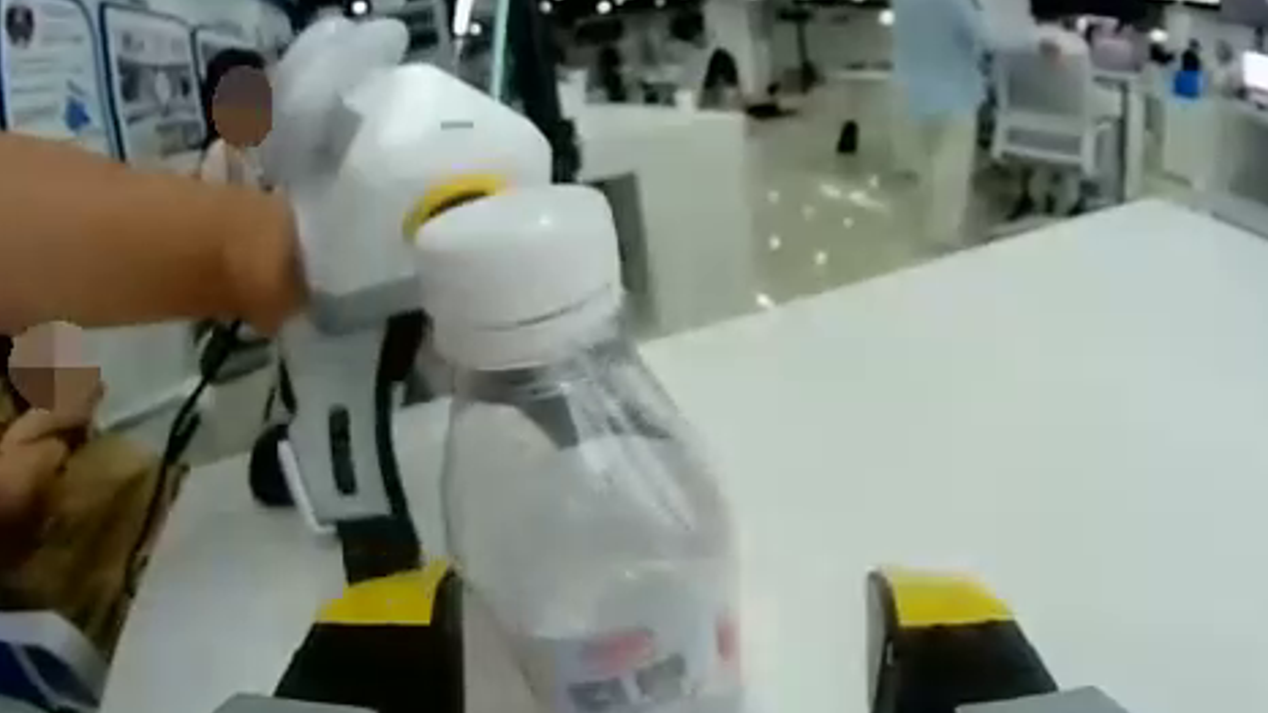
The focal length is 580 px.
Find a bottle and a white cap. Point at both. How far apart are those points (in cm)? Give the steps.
Bottle: pixel (583, 507), depth: about 8.9 cm
White cap: pixel (518, 268), depth: about 8.0 cm
Gap in the image plane: about 3.8 cm
Depth gap = 8.9 - 8.0 = 0.9 cm
Straight-line distance = sqrt(gap in the image plane^2 + depth gap^2) = sqrt(3.8^2 + 0.9^2) = 3.9 cm
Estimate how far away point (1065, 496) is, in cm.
21.9
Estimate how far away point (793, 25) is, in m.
4.46
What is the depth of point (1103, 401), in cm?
27.2
